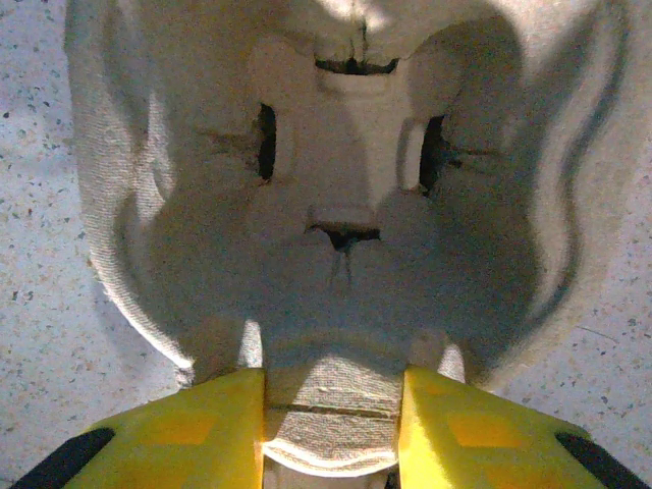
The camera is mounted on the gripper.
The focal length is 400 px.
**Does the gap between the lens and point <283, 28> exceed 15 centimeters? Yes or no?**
no

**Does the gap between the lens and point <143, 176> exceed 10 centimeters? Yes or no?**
no

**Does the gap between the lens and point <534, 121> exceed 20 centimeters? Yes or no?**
no

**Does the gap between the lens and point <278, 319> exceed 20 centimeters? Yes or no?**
no

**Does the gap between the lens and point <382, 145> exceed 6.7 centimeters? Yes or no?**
yes

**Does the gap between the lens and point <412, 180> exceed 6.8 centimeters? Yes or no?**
yes

